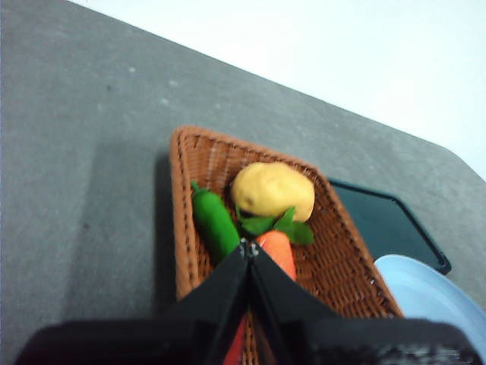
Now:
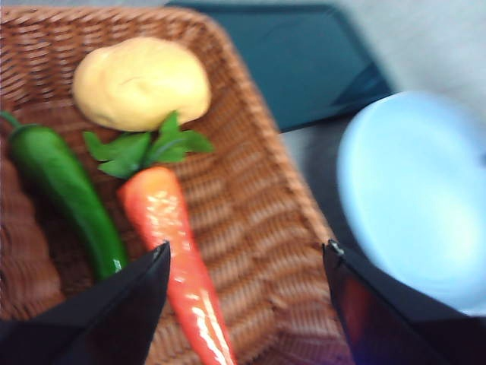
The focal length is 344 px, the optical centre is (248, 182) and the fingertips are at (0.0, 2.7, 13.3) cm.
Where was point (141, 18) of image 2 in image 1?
[278, 158]
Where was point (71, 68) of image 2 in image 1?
[228, 174]
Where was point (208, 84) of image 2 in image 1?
[314, 201]
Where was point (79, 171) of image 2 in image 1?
[232, 222]
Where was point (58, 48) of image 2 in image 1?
[228, 160]
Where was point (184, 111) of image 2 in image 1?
[298, 210]
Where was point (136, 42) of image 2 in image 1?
[278, 164]
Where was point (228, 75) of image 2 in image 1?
[328, 199]
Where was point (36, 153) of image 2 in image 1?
[207, 207]
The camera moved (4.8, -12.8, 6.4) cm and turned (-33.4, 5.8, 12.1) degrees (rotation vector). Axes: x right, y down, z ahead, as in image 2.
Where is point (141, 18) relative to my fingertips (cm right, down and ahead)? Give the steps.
In image 1: (278, 158)
Lens distortion: small
Without the rotation = (278, 158) rotated by (33.4, -5.8, -12.1) degrees = (213, -83)
Shift in y = -83 - 18 = -101 px
Pixels from centre = -83 - 182 = -265 px
Depth = (focal length * move down - pixels from centre * move ahead) / shift = (344 * (-12.8) - (-265) * 6.4) / (-101) = (-4403.2 - (-1696)) / (-101) = -2707.2 / (-101) = 26.8 cm
Right of the camera = (x - centre x) * depth / focal length = (141 - 248) * 26.8 / 344 = -8.3 cm
Down from the camera = (y - centre y) * depth / focal length = (18 - 182) * 26.8 / 344 = -12.8 cm
From the fingertips = (right, down, depth) - fingertips = (-8.3, -12.8, 26.8) - (0.0, 2.7, 13.3) = (-8.3, -15.5, 13.5) cm
Between the fingers? no
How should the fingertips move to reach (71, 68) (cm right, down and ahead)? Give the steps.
In image 1: (228, 174)
Lens distortion: small
Without the rotation = (228, 174) rotated by (33.4, -5.8, -12.1) degrees = (157, -46)
Shift in y = -46 - 68 = -114 px
Pixels from centre = -46 - 182 = -228 px
Depth = (focal length * move down - pixels from centre * move ahead) / shift = (344 * (-12.8) - (-228) * 6.4) / (-114) = (-4403.2 - (-1459.2)) / (-114) = -2944 / (-114) = 25.8 cm
Right of the camera = (x - centre x) * depth / focal length = (71 - 248) * 25.8 / 344 = -13.3 cm
Down from the camera = (y - centre y) * depth / focal length = (68 - 182) * 25.8 / 344 = -8.6 cm
From the fingertips = (right, down, depth) - fingertips = (-13.3, -8.6, 25.8) - (0.0, 2.7, 13.3) = (-13.3, -11.3, 12.5) cm
Between the fingers? no
